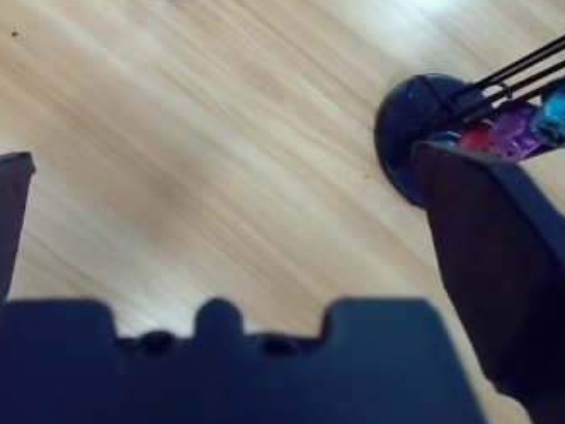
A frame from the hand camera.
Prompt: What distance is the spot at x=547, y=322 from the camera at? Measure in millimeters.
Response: ~83 mm

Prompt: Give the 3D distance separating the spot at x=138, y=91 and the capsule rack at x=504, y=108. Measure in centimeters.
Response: ~22.4 cm

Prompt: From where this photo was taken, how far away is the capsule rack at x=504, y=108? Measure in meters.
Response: ~0.304 m

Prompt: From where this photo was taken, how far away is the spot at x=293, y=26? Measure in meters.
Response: ~0.376 m

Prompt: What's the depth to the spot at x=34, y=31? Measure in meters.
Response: ~0.308 m

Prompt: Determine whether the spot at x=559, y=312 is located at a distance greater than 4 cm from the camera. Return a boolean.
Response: True

